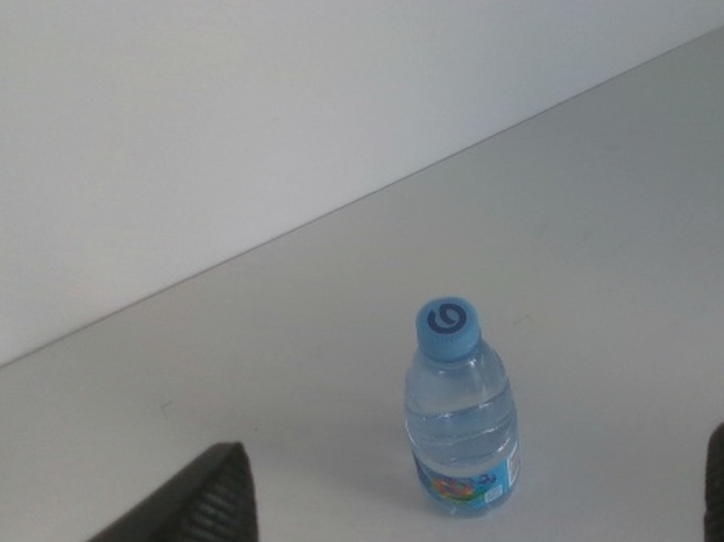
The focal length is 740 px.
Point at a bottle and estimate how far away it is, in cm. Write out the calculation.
Pixel: (460, 416)
Opposite edges: (406, 409), (513, 403)
Size in pixels = √((513 - 406)² + (409 - 403)²) = 107 px
Physical size ≈ 6.0 cm
Distance from the camera = focal length × physical size / size in pixels = 740 × 6.0 / 107 = 41.5 cm
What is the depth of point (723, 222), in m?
0.64
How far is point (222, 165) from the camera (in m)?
0.61
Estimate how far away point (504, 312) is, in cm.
59.4
